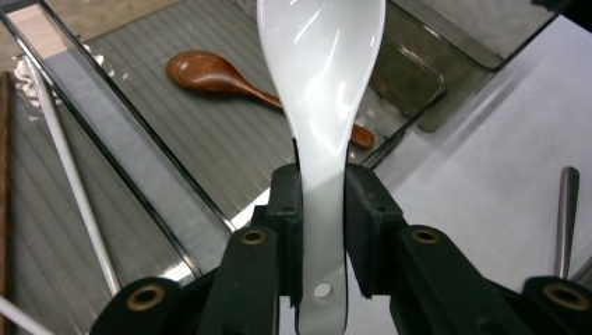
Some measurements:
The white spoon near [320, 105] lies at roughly 3.5 inches from the camera.
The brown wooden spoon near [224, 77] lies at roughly 9.6 inches from the camera.
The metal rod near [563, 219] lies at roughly 9.3 inches from the camera.
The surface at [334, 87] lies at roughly 3.4 inches from the camera.
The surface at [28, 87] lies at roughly 9.1 inches from the camera.
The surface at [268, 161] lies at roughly 9.1 inches from the camera.
